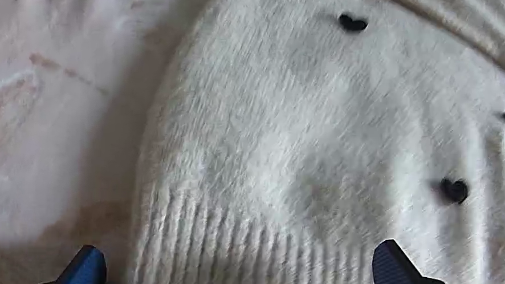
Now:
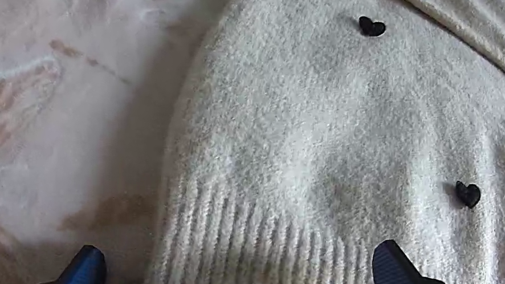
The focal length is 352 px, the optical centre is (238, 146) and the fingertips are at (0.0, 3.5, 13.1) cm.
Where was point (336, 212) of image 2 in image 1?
[314, 214]
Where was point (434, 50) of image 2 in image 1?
[419, 44]
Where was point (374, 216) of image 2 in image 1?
[353, 217]
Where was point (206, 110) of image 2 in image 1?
[178, 117]
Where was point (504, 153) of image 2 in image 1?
[494, 145]
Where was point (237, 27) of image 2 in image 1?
[212, 31]
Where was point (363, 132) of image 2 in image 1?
[343, 131]
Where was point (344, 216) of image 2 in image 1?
[322, 218]
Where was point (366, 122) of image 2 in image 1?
[346, 121]
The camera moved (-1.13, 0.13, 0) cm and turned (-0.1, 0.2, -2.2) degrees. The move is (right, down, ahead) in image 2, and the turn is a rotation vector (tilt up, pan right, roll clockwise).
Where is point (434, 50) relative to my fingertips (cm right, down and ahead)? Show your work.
Match in image 1: (419, 44)
Lens distortion: too large to triangulate
Estimated depth ≈ 23.3 cm
Right of the camera ≈ 15.0 cm
Down from the camera ≈ -7.4 cm
From the fingertips = (right, down, depth) - fingertips = (15.0, -7.4, 23.3) - (0.0, 3.5, 13.1) = (15.0, -10.9, 10.2) cm
Between the fingers? no
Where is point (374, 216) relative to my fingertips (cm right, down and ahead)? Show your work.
Match in image 1: (353, 217)
Lens distortion: too large to triangulate
Estimated depth ≈ 13.8 cm
Right of the camera ≈ 5.7 cm
Down from the camera ≈ 2.9 cm
From the fingertips = (right, down, depth) - fingertips = (5.7, 2.9, 13.8) - (0.0, 3.5, 13.1) = (5.7, -0.6, 0.7) cm
Between the fingers? no
